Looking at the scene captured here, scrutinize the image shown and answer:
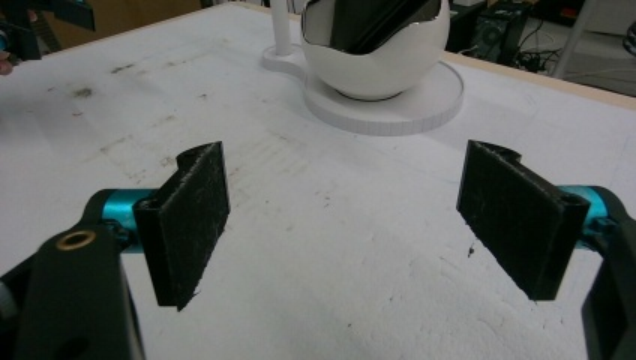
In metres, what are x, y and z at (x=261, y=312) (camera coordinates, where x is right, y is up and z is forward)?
(-0.031, -0.074, 0.179)

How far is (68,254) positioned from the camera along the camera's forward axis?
6.2 centimetres

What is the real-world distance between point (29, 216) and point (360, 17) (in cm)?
29.9

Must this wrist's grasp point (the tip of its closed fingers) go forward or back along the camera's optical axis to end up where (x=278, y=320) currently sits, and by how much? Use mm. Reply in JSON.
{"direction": "forward", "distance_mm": 64}

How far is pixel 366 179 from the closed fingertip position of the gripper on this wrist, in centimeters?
14.5

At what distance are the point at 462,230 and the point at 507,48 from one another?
5.510 ft

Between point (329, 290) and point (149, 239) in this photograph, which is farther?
point (329, 290)

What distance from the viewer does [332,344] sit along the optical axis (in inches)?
6.52

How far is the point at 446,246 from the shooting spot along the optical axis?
20.4 centimetres

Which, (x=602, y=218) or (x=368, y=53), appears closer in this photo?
(x=602, y=218)

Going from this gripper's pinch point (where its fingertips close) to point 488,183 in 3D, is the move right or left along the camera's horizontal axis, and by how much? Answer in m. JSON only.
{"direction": "right", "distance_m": 0.042}

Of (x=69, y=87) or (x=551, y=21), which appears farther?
(x=551, y=21)

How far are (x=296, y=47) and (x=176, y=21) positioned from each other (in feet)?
0.978

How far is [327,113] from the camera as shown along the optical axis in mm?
311

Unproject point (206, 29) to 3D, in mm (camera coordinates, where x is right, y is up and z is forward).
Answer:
(-187, 253, 546)

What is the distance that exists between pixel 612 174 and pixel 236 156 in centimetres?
29.6

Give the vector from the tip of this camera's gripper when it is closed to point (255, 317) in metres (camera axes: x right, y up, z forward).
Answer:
(-0.043, -0.069, 0.065)

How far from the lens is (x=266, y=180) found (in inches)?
10.19

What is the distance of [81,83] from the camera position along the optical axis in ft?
1.362

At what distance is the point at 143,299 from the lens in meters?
0.189

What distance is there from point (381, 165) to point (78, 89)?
38.7 cm

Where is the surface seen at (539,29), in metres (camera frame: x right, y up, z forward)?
(1.470, 0.997, 2.145)

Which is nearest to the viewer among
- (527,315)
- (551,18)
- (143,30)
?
(527,315)

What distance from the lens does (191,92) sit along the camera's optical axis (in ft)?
1.242

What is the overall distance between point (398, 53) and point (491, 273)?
0.574 feet

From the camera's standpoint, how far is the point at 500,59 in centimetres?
152.9

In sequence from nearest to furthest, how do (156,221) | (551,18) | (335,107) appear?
(156,221)
(335,107)
(551,18)
